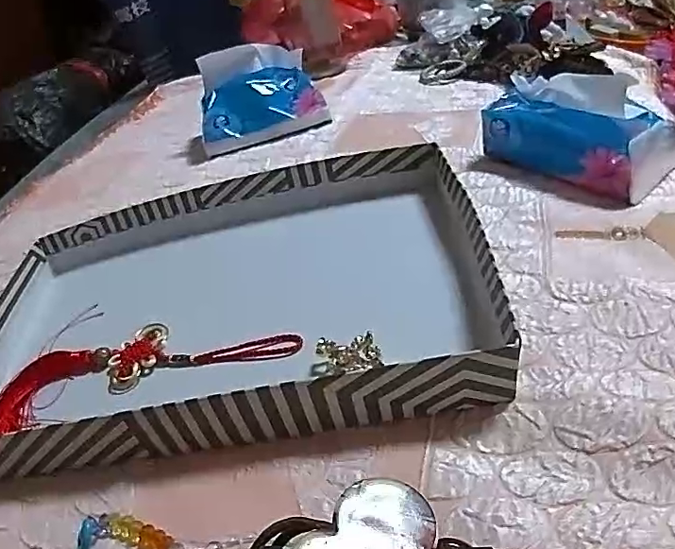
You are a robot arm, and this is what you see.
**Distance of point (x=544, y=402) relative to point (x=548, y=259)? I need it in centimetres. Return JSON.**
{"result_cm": 12.1}

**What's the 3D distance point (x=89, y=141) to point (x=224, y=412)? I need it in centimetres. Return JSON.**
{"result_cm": 69.4}

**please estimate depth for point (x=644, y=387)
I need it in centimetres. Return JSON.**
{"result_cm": 24.4}

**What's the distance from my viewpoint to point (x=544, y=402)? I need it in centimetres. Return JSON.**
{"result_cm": 25.0}

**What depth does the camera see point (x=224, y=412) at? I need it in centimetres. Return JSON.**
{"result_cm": 24.9}

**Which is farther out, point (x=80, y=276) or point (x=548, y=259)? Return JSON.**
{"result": "point (x=80, y=276)"}

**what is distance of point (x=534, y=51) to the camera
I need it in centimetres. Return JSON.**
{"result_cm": 61.7}

